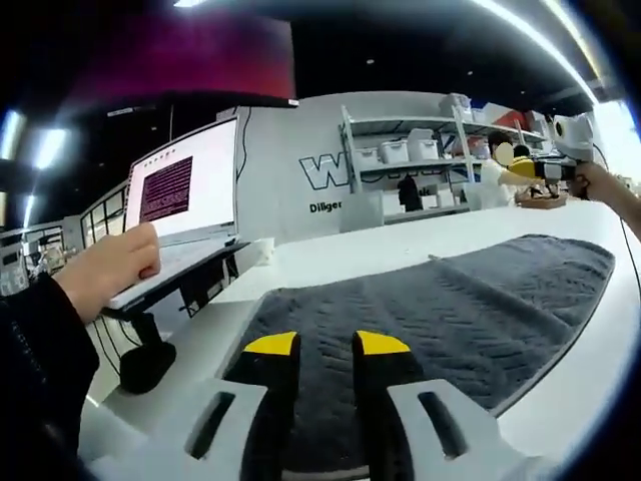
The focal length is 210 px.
does the open laptop at [185, 200] sit closer to the lens than the spot at [177, 388] does
Write 1 for yes and 0 for no.
0
What is the depth value of the spot at [329, 174] (feet)? No need to be exact. Reply in plain English.
Measured from the camera, the spot at [329, 174] is 9 ft away.
How far into the scene is the spot at [295, 155], counting from the camera (feet)? No need to be exact. Reply in plain English.
In this image, the depth of the spot at [295, 155] is roughly 9 ft.
Give an estimate of the distance between the spot at [295, 155] and the dark grey towel at [450, 311]. Report lengths in feet. No need to be exact. Reply in plain English.
The dark grey towel at [450, 311] lies at a distance from the spot at [295, 155] of about 9 ft.
Does the dark grey towel at [450, 311] lie beyond 0.3 ft of the camera? Write 1 for yes and 0 for no.
1
The spot at [202, 93] vs the spot at [479, 94]: is the first one nearer the camera? Write 1 for yes and 0 for no.
1
How much is the distance from the open laptop at [185, 200] to the spot at [368, 141] (feet)? No need to be exact. Reply in plain English.
The direct distance between the open laptop at [185, 200] and the spot at [368, 141] works out to 9 ft.
Where along the depth axis is the spot at [368, 141], counting from the camera (feet)? No need to be exact. Reply in plain English.
The picture puts the spot at [368, 141] at a depth of 9 ft.
